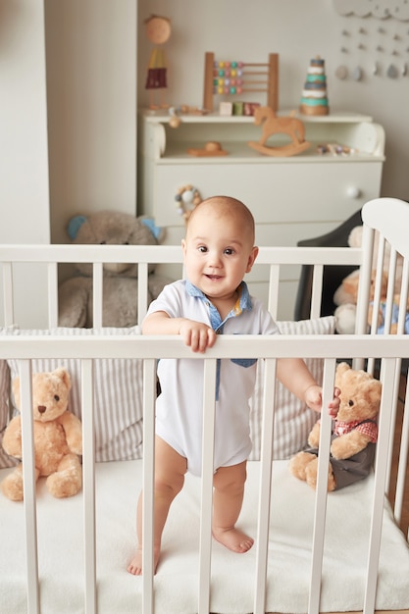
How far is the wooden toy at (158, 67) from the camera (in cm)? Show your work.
Endpoints: (157, 15), (157, 109)
True size ≈ 33.6 cm
Apparent size = 109 - 15 = 94 px
Focal length ≈ 880 px
Distance from the camera = focal length × true size / apparent size = 880 × 33.6 / 94 = 314.6 cm
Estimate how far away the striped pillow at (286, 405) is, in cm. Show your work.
Endpoints: (300, 321), (274, 460)
True size ≈ 31.1 cm
Apparent size = √((300 - 274)² + (460 - 321)²) = 141 px
Distance from the camera = focal length × true size / apparent size = 880 × 31.1 / 141 = 194.1 cm
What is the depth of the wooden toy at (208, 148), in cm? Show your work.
Endpoints: (187, 152), (226, 151)
True size ≈ 13.7 cm
Apparent size = √((226 - 187)² + (152 - 151)²) = 39 px
Distance from the camera = focal length × true size / apparent size = 880 × 13.7 / 39 = 309.1 cm
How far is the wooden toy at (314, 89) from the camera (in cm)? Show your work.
Endpoints: (317, 56), (317, 115)
True size ≈ 21.6 cm
Apparent size = 115 - 56 = 59 px
Distance from the camera = focal length × true size / apparent size = 880 × 21.6 / 59 = 322.2 cm
